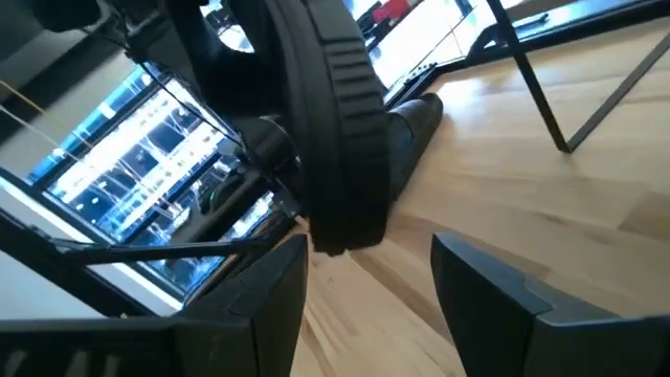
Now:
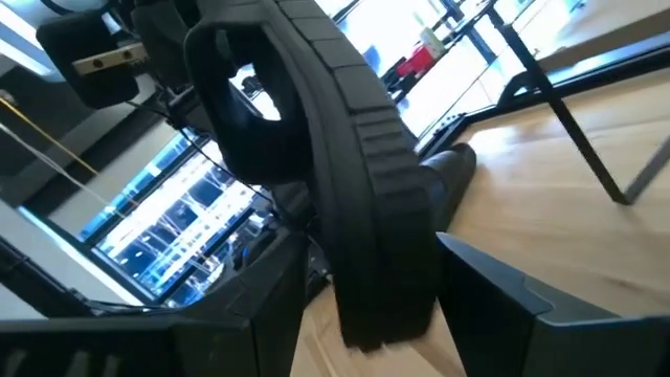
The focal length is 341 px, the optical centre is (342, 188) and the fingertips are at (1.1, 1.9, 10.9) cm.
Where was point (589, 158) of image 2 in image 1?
[543, 109]
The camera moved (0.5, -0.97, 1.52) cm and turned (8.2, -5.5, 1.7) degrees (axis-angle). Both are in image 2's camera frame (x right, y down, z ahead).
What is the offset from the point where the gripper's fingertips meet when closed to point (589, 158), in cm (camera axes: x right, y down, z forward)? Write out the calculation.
Same point in image 1: (543, 109)
Lens distortion: small
Without the rotation = (543, 109) rotated by (-8.2, 5.5, -1.7) degrees = (582, 149)
Disparity in y = 149 - 158 = -9 px, too small to triangulate
Depth by eye ≈ 26.0 cm
Right of the camera ≈ 19.1 cm
Down from the camera ≈ -2.3 cm
From the fingertips = (right, down, depth) - fingertips = (19.1, -2.3, 26.0) - (1.1, 1.9, 10.9) = (18.0, -4.2, 15.1) cm
Between the fingers? no
